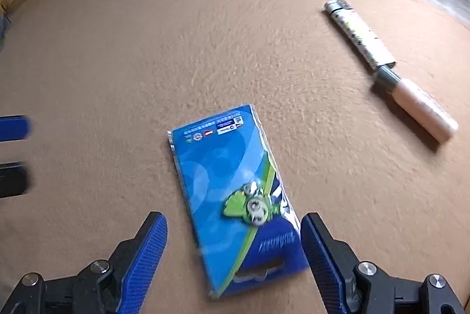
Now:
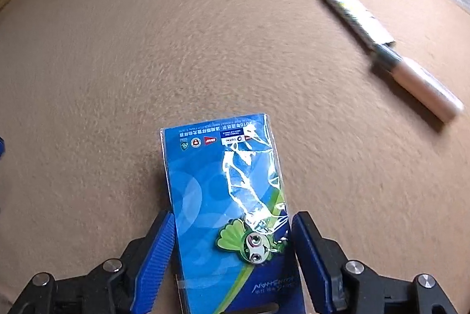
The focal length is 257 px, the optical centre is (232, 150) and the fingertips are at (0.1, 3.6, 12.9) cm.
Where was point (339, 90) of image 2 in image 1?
[340, 108]
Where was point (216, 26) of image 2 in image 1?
[227, 41]
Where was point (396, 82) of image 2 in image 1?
[395, 102]
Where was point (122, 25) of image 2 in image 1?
[137, 31]
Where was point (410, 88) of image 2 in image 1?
[407, 109]
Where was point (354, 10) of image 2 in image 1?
[359, 31]
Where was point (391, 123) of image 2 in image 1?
[388, 142]
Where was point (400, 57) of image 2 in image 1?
[399, 78]
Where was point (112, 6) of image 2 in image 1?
[127, 11]
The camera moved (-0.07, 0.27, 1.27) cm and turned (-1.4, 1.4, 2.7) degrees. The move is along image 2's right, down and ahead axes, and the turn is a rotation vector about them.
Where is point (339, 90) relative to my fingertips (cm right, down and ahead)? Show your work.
Match in image 1: (340, 108)
Lens distortion: too large to triangulate
Depth by eye ≈ 15.3 cm
Right of the camera ≈ 6.9 cm
Down from the camera ≈ -3.9 cm
Offset = (right, down, depth) − fingertips = (6.9, -3.9, 15.3) − (0.1, 3.6, 12.9) = (6.8, -7.5, 2.4) cm
Between the fingers? no
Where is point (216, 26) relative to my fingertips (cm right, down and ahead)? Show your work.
Match in image 1: (227, 41)
Lens distortion: too large to triangulate
Depth by eye ≈ 18.4 cm
Right of the camera ≈ -1.3 cm
Down from the camera ≈ -9.7 cm
Offset = (right, down, depth) − fingertips = (-1.3, -9.7, 18.4) − (0.1, 3.6, 12.9) = (-1.4, -13.3, 5.5) cm
Between the fingers? no
